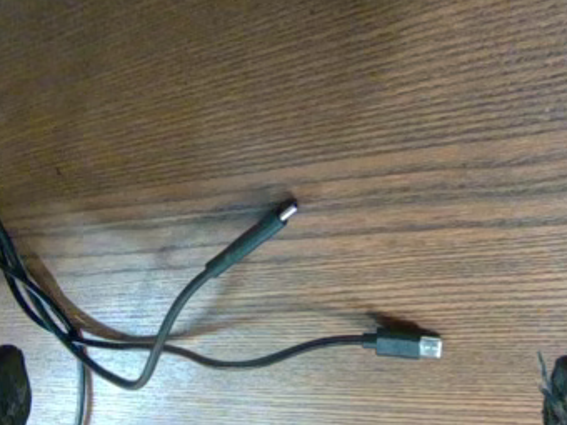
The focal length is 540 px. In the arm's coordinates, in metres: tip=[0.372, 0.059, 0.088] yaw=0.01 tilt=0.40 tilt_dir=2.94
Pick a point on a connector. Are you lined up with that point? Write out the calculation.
Connector: at (406, 345)
Where the gripper would land: (405, 194)
Offset right in the picture ≈ 0.004 m
Offset up in the picture ≈ -0.057 m
Picture right, in the arm's axes = (cos(yaw), sin(yaw)) = (cos(0.01), sin(0.01)) = (1.000, 0.010)
Picture up, in the arm's axes = (-sin(yaw), cos(yaw)) = (-0.010, 1.000)
Move = offset right * picture right + offset up * picture up = 0.004 * (1.000, 0.010) + (-0.057) * (-0.010, 1.000) = (0.005, -0.057) m
New position = tip + move = (0.372, 0.059) + (0.005, -0.057) = (0.377, 0.002) m
Length of the move = sqrt(0.005^2 + (-0.057)^2) = 0.057 m
Lined up (within 0.02 m)? 0.057 >= 0.02, so no
